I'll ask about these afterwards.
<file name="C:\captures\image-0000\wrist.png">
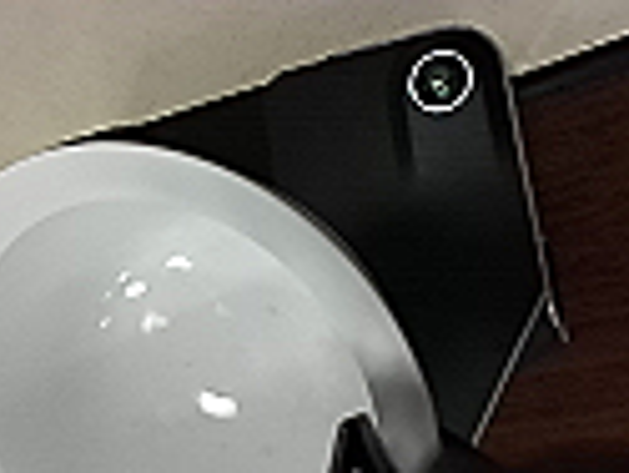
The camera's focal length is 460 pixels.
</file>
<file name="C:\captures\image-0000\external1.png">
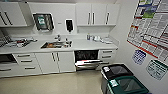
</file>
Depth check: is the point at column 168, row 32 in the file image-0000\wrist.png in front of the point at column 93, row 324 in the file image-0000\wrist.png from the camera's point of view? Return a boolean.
false
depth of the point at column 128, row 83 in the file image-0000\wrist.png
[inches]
32.1 in
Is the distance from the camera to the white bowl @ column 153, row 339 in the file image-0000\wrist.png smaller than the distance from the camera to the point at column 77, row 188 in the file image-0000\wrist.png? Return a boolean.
false
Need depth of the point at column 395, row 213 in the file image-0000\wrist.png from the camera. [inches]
16.0 in
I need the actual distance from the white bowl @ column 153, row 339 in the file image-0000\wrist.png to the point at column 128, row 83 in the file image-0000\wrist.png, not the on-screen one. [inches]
30.3 in
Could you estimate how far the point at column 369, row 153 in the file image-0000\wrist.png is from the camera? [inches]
16.3 in
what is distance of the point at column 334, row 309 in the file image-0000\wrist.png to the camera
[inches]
5.5 in
